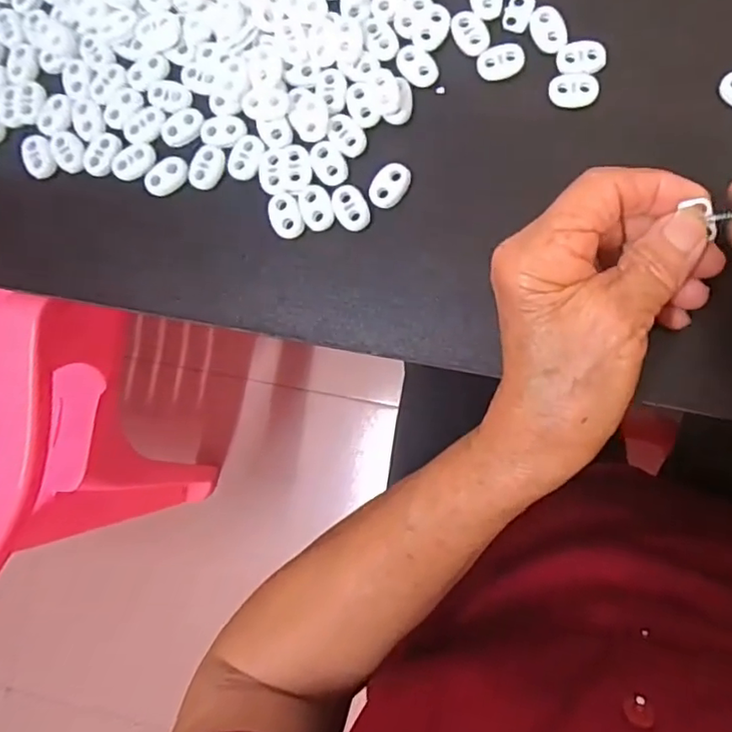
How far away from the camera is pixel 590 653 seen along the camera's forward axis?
264 millimetres

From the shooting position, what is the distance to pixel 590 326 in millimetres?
194

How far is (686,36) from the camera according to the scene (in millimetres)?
247

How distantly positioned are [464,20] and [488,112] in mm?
47

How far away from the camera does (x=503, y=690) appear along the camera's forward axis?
25.3 centimetres

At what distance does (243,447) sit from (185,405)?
0.467 ft

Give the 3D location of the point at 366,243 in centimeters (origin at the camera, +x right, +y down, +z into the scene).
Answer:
(0.2, -5.9, 28.6)

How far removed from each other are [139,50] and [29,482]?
48.3 cm

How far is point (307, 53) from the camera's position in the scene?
28.4 centimetres

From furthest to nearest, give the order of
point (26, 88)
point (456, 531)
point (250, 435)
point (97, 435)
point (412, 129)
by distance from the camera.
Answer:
point (250, 435)
point (97, 435)
point (26, 88)
point (412, 129)
point (456, 531)

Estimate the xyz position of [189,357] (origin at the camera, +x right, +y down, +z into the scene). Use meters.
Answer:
(-0.310, -0.023, 1.169)

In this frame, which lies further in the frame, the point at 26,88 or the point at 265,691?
the point at 26,88

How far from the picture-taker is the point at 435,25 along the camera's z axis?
27.5 centimetres

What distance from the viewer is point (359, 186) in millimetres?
285

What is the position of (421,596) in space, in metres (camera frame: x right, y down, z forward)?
(0.027, 0.099, 0.273)

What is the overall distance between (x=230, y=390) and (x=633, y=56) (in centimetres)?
104.4

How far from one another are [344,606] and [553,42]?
272mm

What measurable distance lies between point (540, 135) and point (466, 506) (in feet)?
0.554

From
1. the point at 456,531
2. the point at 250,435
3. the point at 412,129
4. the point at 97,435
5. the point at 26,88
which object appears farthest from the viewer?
the point at 250,435

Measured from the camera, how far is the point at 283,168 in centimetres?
29.5

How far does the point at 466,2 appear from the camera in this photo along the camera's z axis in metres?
0.272

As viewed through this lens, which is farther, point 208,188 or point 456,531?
point 208,188

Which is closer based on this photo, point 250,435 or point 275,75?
point 275,75
